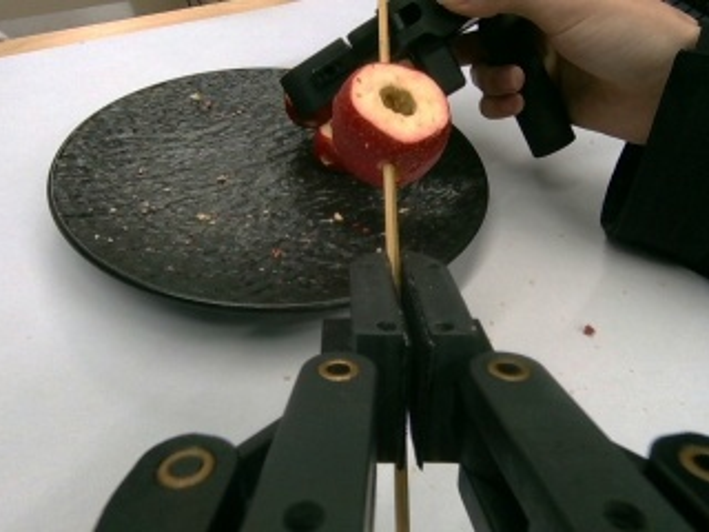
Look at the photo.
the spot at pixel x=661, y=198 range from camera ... 22.8 cm.
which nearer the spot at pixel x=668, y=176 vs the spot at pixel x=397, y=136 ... The spot at pixel x=397, y=136.
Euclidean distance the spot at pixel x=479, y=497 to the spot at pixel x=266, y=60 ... 37.6 cm.
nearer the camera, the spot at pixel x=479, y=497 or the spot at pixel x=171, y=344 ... The spot at pixel x=479, y=497.
